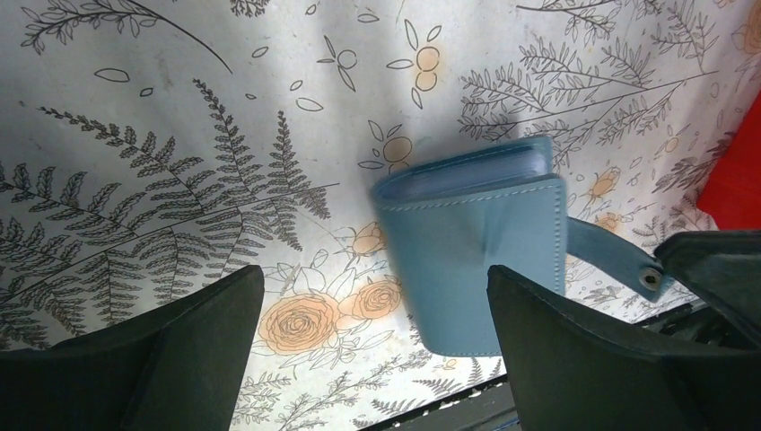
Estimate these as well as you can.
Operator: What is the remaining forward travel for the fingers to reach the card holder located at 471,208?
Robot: 7 millimeters
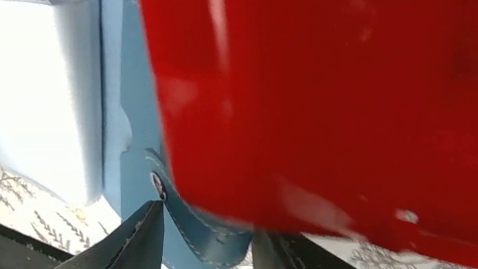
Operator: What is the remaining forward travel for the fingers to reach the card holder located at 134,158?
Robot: 23 millimeters
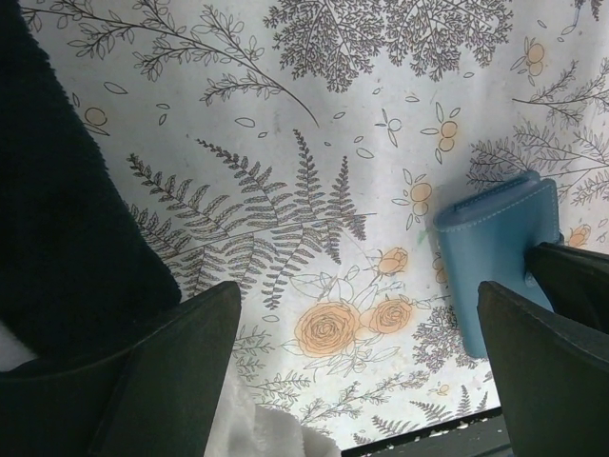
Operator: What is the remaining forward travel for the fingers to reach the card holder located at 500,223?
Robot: 65 millimeters
